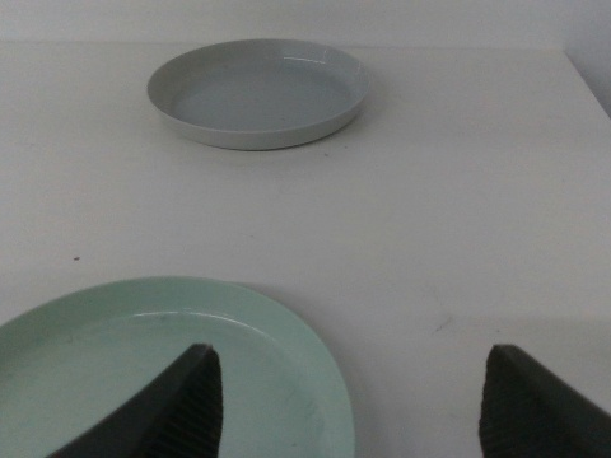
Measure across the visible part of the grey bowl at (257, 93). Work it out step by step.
Physical size ≈ 18.3 cm
Edge pixels: (149, 100), (368, 90)
Size in pixels = √((368 - 149)² + (100 - 90)²) = 219 px
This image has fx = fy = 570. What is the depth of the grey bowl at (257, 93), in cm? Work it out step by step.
Depth = focal length · physical size / size in pixels = 570 · 18.3 / 219 = 47.6 cm
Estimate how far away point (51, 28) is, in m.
0.604
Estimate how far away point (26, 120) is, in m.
0.478
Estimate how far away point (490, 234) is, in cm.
35.0
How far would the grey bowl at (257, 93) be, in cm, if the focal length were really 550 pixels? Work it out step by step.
Depth = focal length · physical size / size in pixels = 550 · 18.3 / 219 = 46.0 cm
